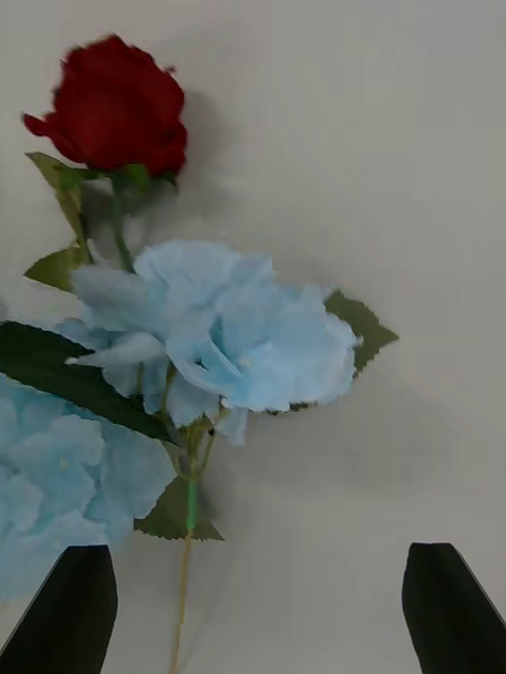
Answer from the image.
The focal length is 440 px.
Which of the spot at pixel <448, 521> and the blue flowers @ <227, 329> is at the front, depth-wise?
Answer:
blue flowers @ <227, 329>
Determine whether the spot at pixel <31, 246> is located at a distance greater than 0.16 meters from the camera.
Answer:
yes
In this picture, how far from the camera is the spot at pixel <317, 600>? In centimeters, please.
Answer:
24.5
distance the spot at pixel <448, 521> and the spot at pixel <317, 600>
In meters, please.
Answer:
0.089
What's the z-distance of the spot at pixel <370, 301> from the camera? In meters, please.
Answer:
0.231
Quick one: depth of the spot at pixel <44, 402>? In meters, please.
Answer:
0.218
